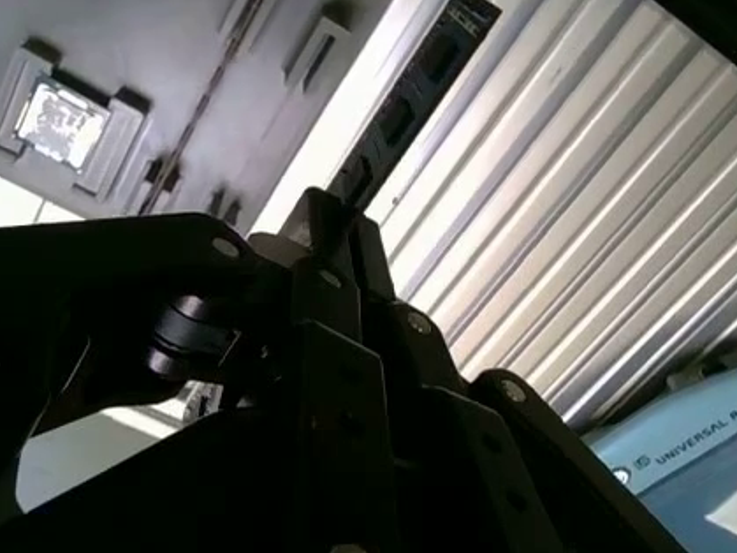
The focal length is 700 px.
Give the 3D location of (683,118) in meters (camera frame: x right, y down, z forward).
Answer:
(0.159, -0.080, 0.363)

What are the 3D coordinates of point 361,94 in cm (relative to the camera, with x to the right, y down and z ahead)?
(-0.4, -9.0, 34.4)

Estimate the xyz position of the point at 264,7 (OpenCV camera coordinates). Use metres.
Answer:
(-0.045, -0.116, 0.295)

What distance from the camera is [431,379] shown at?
10.9 centimetres

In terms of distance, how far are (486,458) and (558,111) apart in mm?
299

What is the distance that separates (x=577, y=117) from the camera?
35.8 centimetres

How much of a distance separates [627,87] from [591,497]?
0.297 meters

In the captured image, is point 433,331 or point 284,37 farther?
point 284,37

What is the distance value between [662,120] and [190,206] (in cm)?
24.5

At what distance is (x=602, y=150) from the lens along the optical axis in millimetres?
369

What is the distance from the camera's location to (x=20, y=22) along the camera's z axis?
1.001 feet

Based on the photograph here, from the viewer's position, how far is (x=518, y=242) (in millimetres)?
392

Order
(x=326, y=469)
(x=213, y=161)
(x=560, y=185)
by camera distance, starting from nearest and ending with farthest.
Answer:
(x=326, y=469)
(x=213, y=161)
(x=560, y=185)

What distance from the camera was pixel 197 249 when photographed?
104mm

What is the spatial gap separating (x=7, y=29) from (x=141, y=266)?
10.92 inches

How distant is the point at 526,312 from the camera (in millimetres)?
416

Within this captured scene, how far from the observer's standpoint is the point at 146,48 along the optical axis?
1.038 ft

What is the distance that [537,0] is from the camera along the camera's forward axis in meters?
0.328

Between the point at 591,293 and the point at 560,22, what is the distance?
0.156m

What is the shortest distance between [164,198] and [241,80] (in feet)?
0.240

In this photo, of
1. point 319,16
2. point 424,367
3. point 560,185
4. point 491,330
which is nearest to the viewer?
point 424,367

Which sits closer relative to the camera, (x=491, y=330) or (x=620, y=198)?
(x=620, y=198)

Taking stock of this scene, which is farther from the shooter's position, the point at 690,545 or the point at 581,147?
the point at 690,545
